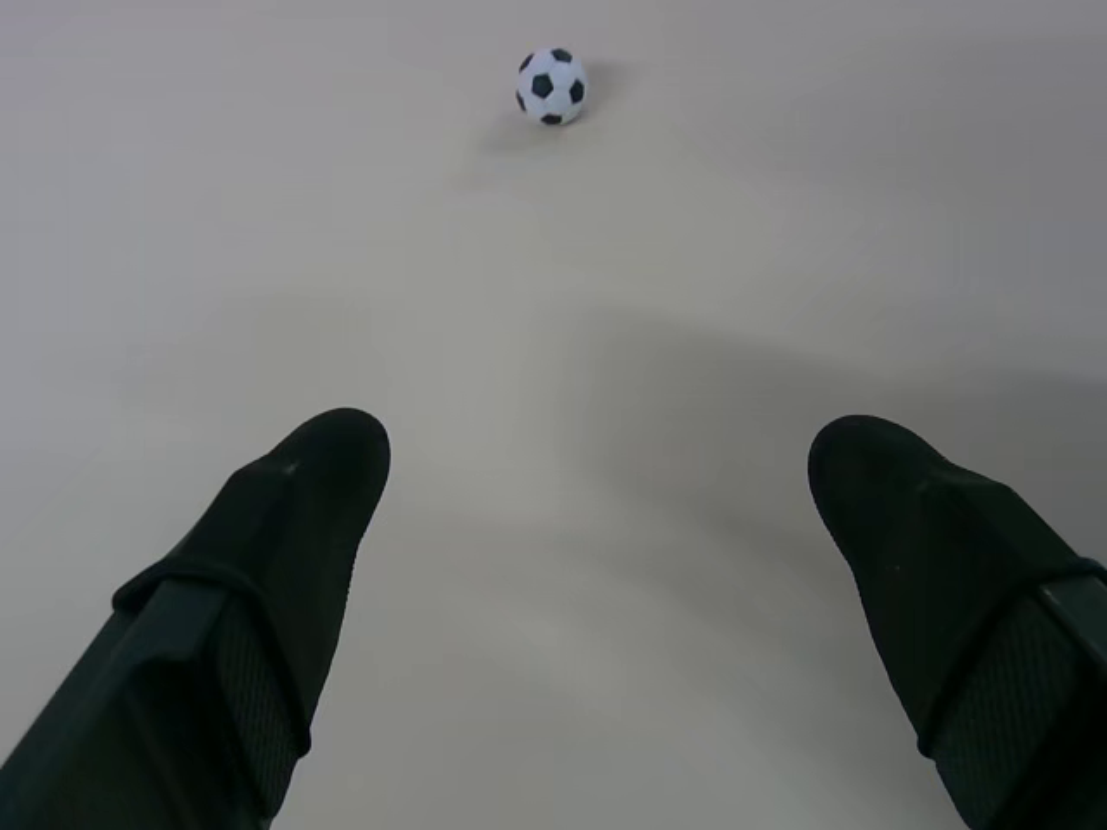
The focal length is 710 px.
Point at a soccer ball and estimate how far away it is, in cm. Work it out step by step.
Location: (554, 87)
Endpoints: (551, 49), (551, 125)
Size in the image = 125 - 49 = 76 px
Actual size ≈ 2.3 cm
Depth = focal length * actual size / size in the image = 710 * 2.3 / 76 = 21.5 cm
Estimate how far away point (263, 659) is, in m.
0.07
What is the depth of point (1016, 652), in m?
0.06
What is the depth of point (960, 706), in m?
0.07
